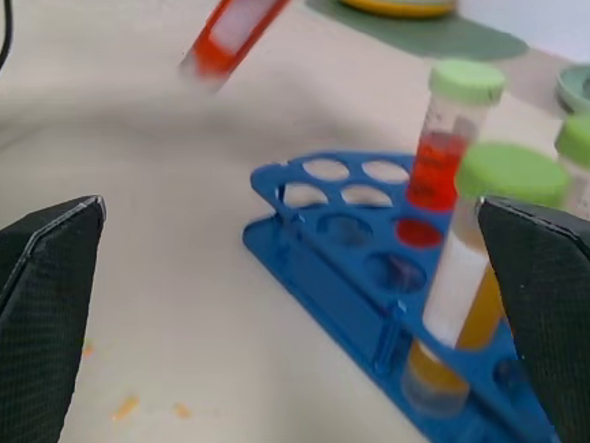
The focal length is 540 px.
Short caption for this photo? Robot gripper near a blue tube rack
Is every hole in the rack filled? No, several are empty
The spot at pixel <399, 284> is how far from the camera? 0.258m.
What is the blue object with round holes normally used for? Holding tubes or vials upright
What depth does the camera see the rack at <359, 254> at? 0.257m.
